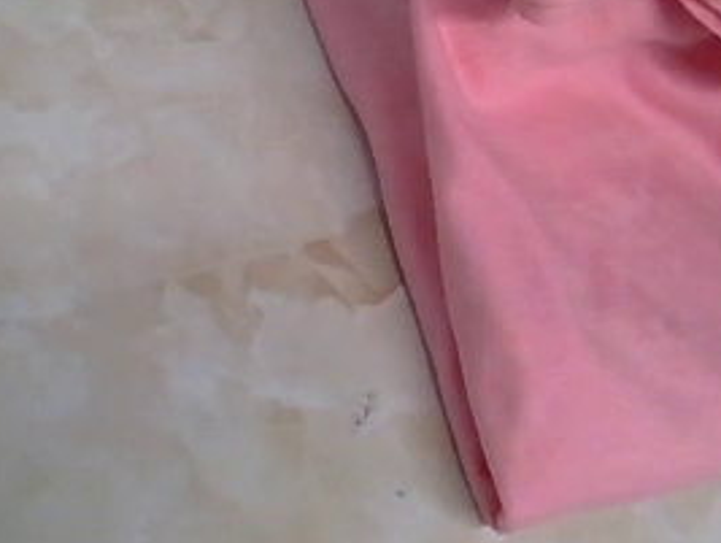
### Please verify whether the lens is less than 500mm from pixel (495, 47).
yes

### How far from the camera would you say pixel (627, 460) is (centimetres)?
Estimated at 27.7cm.

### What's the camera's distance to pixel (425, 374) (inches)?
The depth is 10.8in.

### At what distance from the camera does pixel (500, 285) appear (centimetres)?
Roughly 26.9cm.

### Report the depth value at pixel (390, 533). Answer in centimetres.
Depth: 25.0cm.

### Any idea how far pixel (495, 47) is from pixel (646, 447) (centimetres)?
Just about 11.3cm.

